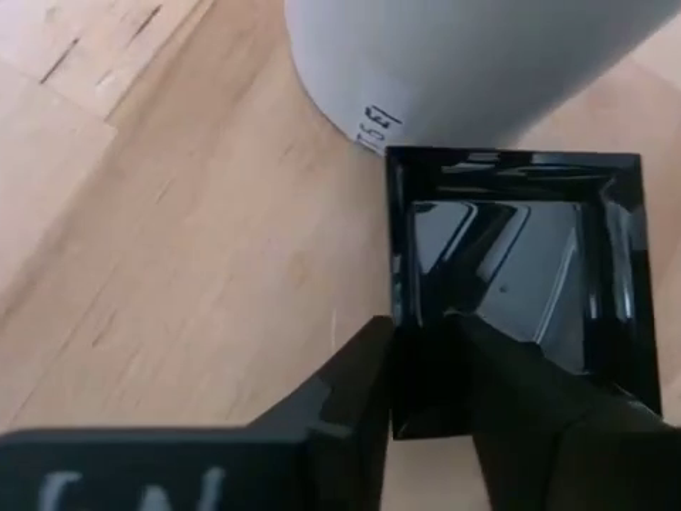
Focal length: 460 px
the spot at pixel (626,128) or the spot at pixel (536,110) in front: spot at pixel (536,110)
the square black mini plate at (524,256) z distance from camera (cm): 10.0
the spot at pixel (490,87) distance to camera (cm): 7.0
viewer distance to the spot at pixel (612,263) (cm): 9.8
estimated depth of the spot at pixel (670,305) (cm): 11.6
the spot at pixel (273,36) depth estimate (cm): 11.9
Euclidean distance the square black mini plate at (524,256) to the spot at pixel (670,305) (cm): 5.3
